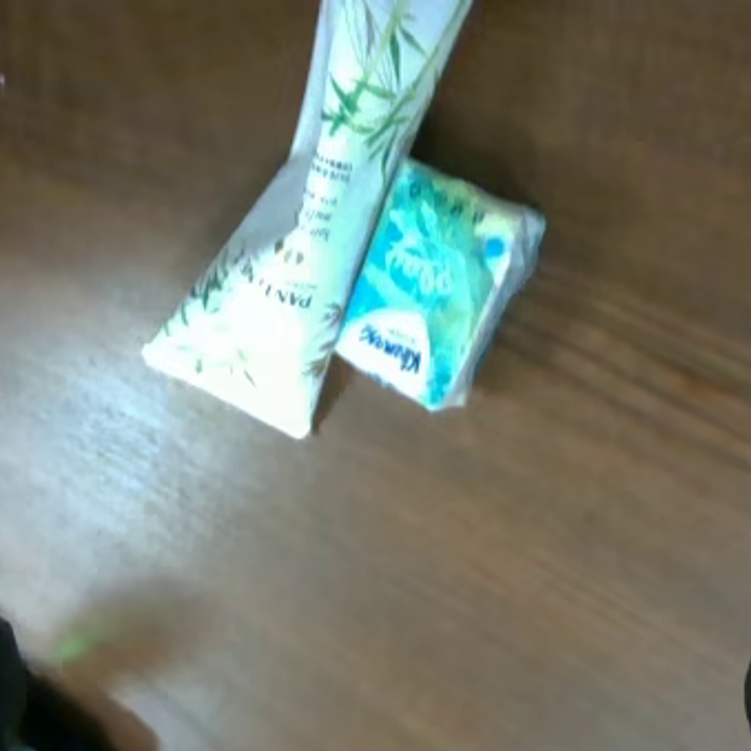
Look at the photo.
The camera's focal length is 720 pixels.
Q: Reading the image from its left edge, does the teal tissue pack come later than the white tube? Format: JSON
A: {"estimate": "yes"}
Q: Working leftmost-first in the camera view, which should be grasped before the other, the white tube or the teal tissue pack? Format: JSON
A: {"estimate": "the white tube"}
